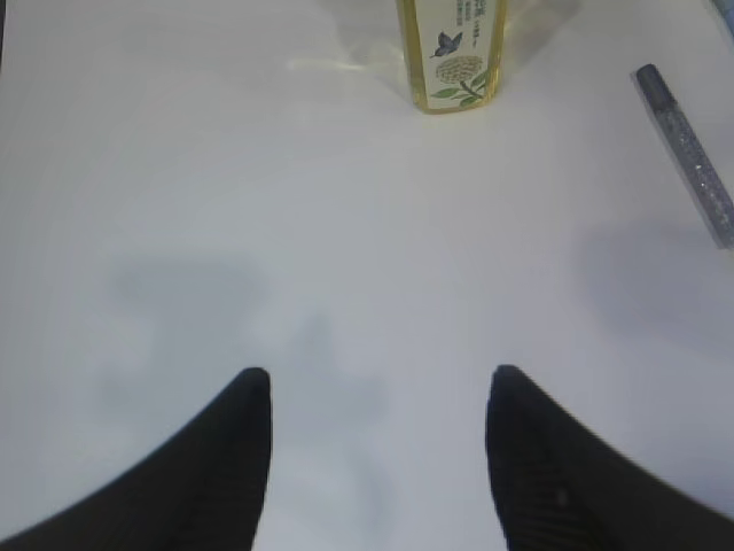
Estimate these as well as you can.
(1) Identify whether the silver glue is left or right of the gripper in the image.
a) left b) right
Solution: b
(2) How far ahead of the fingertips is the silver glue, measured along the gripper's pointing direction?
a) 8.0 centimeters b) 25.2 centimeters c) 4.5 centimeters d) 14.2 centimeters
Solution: b
